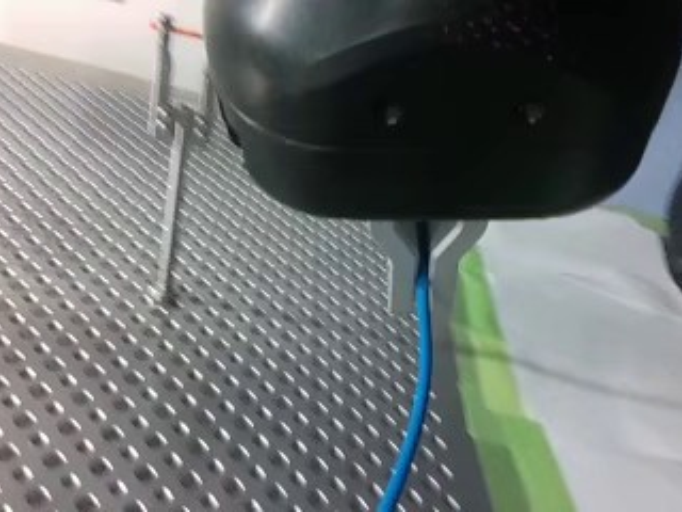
Query: Determine whether the surface at (561, 342) or the surface at (668, 485) is closer to the camera.
Result: surface at (668, 485)
Query: What is the depth value of the surface at (137, 75), in mm? Leave out the unit.
Result: 755
Query: delta depth the surface at (678, 261) vs the surface at (631, 478), in mm? Leave out the unit.
Result: 358
Query: Need depth of the surface at (154, 295) from the camera. (Unit: mm) Leave out the unit.
Result: 413
Query: distance from camera to the surface at (531, 374), in mm? Leave out the unit.
Result: 449
Query: Give an estimate of the distance between the surface at (531, 374) and the surface at (668, 485). (Unit: mm) Leave out the unit.
Result: 108
